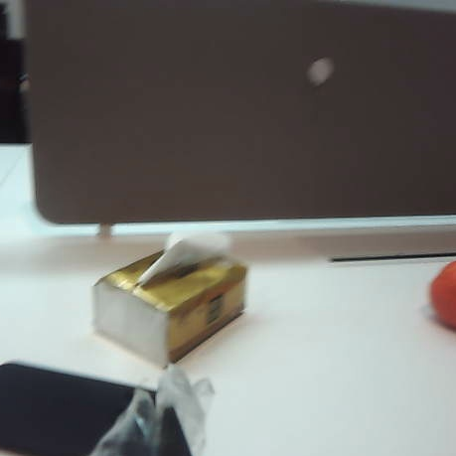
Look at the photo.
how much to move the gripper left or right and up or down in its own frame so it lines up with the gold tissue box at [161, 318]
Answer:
left 1.0 inches, down 6.8 inches
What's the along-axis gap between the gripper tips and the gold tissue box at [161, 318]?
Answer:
9.8 inches
